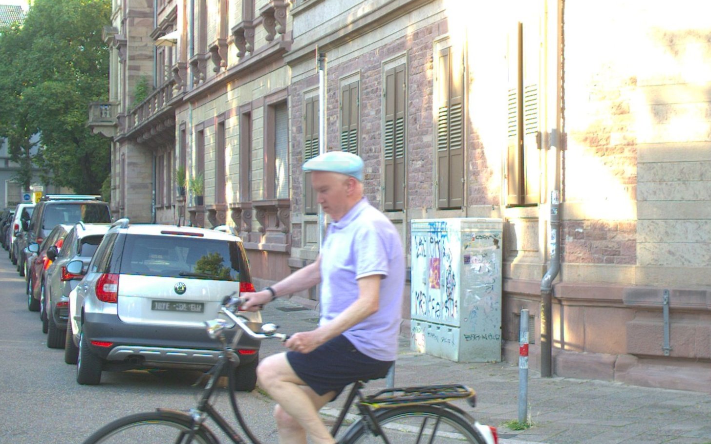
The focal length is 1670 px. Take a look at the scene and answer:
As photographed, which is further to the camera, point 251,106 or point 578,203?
point 251,106

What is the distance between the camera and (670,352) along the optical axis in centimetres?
1608

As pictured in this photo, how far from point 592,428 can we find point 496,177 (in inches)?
263

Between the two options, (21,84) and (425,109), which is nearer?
(425,109)

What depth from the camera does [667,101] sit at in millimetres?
16186

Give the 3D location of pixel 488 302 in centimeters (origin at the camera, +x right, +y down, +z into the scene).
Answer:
(148, 89, 1864)

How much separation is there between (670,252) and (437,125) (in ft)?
21.9

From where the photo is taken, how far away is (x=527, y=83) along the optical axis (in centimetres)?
1842

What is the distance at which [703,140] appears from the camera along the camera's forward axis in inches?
625

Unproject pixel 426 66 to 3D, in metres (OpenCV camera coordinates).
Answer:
(0.97, -2.12, 23.00)

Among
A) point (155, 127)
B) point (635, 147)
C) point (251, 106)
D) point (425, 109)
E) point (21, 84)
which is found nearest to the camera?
point (635, 147)

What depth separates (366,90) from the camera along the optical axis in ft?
86.6

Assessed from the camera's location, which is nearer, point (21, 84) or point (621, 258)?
point (621, 258)

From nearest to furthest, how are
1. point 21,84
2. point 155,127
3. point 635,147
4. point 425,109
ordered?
point 635,147 → point 425,109 → point 155,127 → point 21,84

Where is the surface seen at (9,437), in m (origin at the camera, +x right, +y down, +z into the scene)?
(-2.48, 1.53, 11.96)

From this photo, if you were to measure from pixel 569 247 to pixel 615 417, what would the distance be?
3316 millimetres

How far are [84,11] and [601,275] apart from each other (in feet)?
205

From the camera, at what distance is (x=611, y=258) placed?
1679cm

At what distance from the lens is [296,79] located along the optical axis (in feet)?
105

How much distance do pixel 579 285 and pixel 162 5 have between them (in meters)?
49.2

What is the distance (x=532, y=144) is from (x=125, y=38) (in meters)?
52.8

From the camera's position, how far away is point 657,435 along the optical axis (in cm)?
1296

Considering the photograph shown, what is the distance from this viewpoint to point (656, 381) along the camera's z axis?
16.2 m
